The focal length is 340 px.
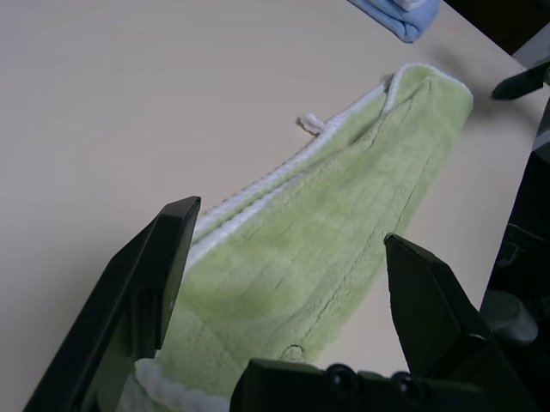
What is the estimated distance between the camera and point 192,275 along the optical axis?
0.21m

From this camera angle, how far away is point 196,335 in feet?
0.63

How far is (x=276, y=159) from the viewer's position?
278mm

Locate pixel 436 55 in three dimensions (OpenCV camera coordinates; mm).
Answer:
(234, -223, 492)

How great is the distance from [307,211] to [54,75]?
0.685 ft

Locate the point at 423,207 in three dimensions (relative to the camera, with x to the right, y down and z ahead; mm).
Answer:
(138, -1, 317)

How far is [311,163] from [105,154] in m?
0.15

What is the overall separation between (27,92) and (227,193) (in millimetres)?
152

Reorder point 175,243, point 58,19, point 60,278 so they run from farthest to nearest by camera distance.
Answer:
point 58,19, point 60,278, point 175,243

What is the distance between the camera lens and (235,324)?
0.663 ft

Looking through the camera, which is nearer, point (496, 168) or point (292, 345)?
point (292, 345)

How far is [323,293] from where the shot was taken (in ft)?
0.76

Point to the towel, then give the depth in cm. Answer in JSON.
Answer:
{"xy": [326, 232], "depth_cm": 25.8}

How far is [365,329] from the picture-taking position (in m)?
0.23

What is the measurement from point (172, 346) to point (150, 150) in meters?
0.13

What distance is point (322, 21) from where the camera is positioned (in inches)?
16.47

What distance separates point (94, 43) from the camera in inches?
10.67

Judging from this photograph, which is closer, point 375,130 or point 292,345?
point 292,345
